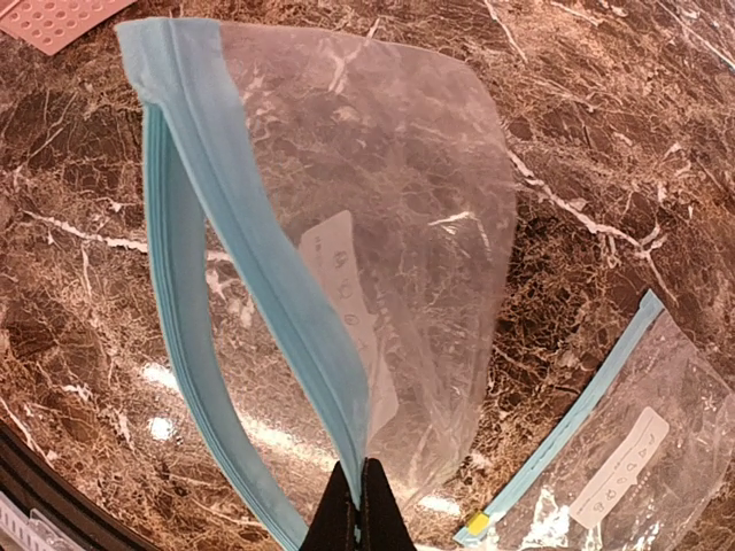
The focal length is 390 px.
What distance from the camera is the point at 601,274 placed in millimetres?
213

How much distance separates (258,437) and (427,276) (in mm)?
138

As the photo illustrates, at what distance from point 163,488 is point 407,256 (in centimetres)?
22.2

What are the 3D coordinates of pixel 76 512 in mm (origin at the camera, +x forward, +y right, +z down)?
(220, -225, 190)

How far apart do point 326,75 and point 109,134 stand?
168mm

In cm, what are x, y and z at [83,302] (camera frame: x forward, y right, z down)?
(23.3, -19.4, 1.9)

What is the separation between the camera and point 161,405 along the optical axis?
0.223 meters

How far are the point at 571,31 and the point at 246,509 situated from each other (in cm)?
40.6

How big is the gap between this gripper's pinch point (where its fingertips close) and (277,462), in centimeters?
14.5

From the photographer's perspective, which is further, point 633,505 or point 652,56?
point 652,56

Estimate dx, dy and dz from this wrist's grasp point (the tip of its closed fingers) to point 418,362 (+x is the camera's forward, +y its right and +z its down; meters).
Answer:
(0.118, 0.033, -0.005)

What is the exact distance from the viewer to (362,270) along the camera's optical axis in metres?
0.216

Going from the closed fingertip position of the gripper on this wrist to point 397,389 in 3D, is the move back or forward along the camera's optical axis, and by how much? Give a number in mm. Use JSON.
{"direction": "forward", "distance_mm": 116}

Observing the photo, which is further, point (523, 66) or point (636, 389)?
point (523, 66)

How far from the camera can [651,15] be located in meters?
0.225

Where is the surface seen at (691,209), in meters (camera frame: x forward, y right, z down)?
(0.212, 0.244, -0.048)

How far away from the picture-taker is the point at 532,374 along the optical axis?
0.694 feet

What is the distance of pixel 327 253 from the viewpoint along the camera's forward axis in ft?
0.710

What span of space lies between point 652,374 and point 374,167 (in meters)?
0.225

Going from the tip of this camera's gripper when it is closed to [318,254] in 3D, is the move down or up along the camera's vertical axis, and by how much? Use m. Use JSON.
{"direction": "up", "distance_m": 0.064}

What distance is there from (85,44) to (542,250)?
408 millimetres

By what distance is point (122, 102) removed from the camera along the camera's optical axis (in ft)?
0.801

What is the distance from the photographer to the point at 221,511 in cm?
21.5

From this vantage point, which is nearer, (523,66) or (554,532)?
(554,532)

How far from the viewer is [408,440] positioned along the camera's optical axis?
208 millimetres
